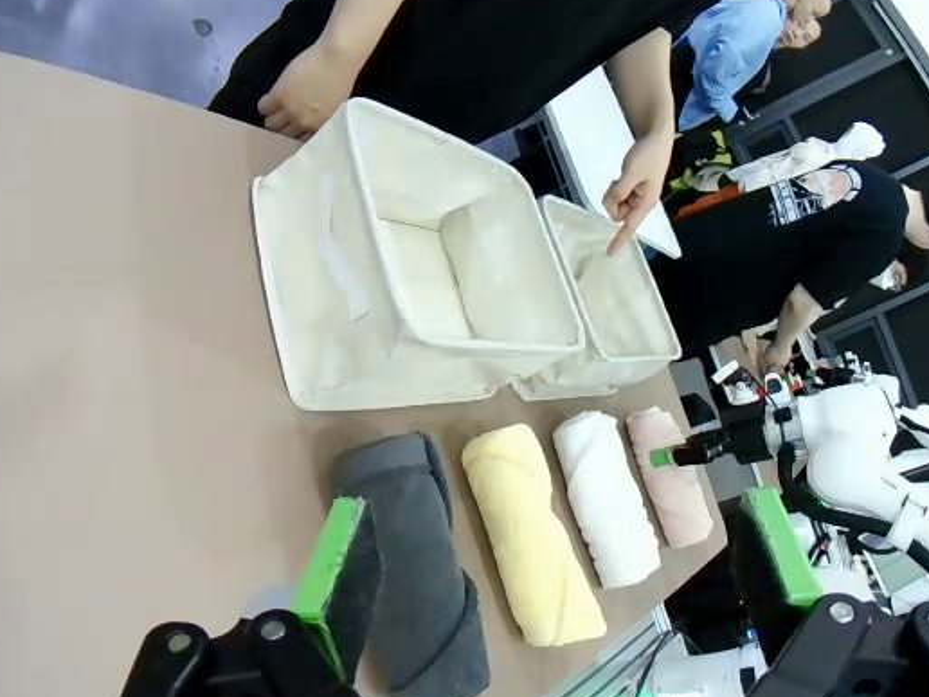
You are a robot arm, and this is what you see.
The estimated length of the white towel seen at column 607, row 503 is 8.3 in.
The camera depth at the grey towel seen at column 427, row 638 is 16.5 in.
The white towel seen at column 607, row 503 measures 3.2 in across.
